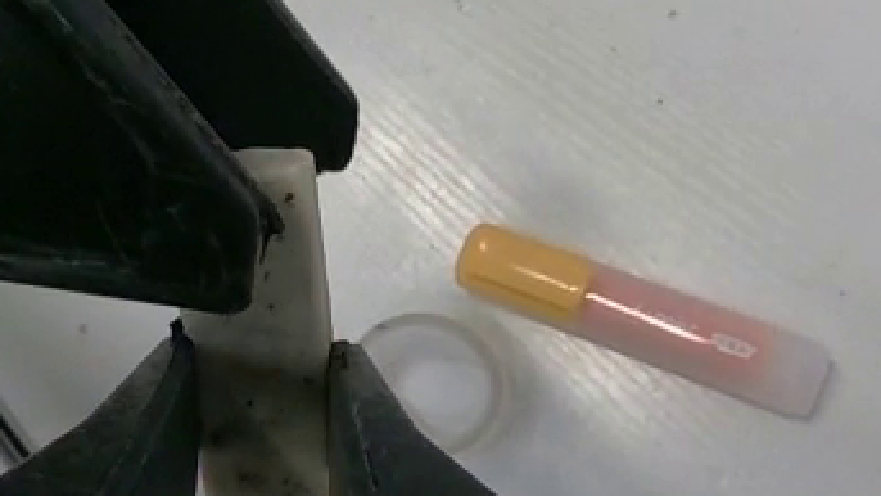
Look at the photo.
Determine the physical width of the pink marker at <640, 317>.
A) 25 millimetres
B) 55 millimetres
=> A
Can you tell me which is farther away, the pink marker at <640, 317> or the eraser at <268, 399>?
A) the eraser
B) the pink marker
=> B
What's the spatial distance between the pink marker at <640, 317> and the eraser at <268, 399>?
A) 115 millimetres
B) 209 millimetres
=> B
Measure the pink marker at <640, 317> for me, longest side.
A) 81 millimetres
B) 173 millimetres
C) 55 millimetres
D) 118 millimetres
=> D
